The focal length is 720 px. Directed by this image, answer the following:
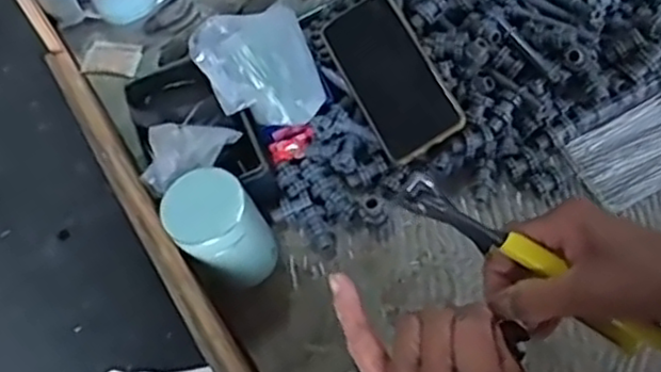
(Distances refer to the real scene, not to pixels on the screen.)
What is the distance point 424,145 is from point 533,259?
259 millimetres

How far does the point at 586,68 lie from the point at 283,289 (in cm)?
34.0

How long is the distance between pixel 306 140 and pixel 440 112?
0.13 metres

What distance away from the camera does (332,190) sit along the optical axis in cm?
66.1

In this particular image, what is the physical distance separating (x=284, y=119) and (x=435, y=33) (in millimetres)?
161

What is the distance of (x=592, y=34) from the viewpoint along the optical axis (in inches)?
25.17

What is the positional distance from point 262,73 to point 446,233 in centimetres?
22.0

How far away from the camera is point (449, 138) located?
0.63 m

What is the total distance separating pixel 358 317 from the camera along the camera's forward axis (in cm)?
37.0

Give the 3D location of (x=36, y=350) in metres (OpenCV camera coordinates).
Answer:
(-0.527, 0.297, 1.436)

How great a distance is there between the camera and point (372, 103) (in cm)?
65.1

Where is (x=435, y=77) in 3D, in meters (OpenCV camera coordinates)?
(0.095, -0.098, 0.639)

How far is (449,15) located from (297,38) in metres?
0.15

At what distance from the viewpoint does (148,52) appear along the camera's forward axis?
76.6cm

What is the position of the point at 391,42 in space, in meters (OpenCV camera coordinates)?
(0.057, -0.133, 0.659)

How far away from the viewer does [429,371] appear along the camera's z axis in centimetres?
34.6

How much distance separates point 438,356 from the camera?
1.144ft

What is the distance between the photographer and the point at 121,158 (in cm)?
60.9
